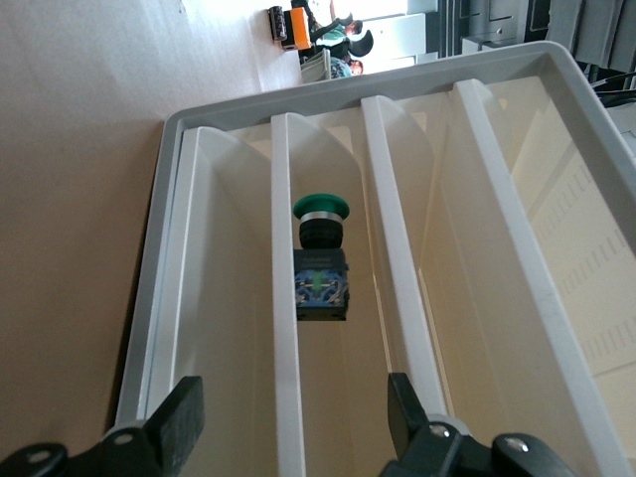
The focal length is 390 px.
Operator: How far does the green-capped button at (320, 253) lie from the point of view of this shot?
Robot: 23.8 centimetres
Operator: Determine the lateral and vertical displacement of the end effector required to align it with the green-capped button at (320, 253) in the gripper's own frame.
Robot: right 1.0 centimetres and up 4.9 centimetres
